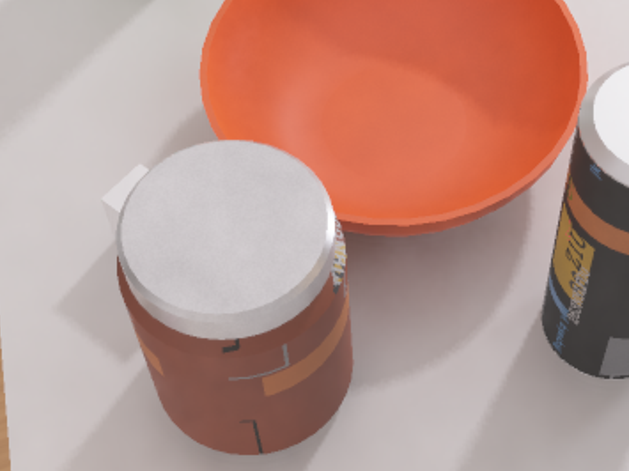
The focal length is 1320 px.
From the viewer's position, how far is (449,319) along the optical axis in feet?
1.715

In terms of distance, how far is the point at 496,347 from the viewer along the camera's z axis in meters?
0.515

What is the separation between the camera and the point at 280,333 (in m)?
0.425

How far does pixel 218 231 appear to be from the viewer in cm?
42.6

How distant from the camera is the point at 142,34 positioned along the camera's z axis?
2.005ft
